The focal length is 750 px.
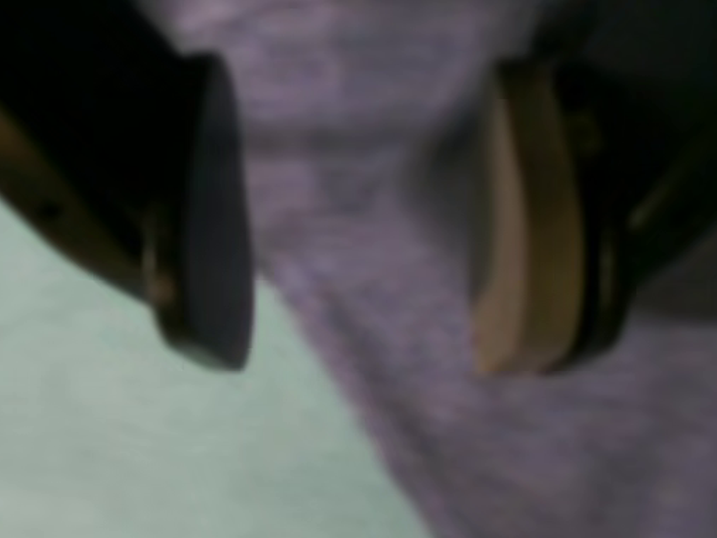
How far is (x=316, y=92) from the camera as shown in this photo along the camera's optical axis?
0.488 ft

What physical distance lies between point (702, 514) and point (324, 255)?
80mm

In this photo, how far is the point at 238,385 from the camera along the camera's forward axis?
0.163m

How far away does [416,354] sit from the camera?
14.3 centimetres

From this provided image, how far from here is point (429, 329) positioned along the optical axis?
5.59 inches

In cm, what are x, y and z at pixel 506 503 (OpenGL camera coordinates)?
(2.6, -4.2, -13.6)

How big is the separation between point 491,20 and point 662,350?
0.064m

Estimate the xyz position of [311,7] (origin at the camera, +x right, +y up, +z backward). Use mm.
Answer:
(-9, 51, -148)

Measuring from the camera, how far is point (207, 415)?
6.60 inches

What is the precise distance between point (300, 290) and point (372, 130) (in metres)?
0.035

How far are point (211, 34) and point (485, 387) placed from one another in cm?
9.1

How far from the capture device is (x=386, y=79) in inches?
5.62

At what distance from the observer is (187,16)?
15.9 cm

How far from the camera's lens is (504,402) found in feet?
0.446

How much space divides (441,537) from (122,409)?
0.273 ft

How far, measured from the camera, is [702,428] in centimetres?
12.3

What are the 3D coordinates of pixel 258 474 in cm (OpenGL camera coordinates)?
(-2.1, -4.4, -16.3)
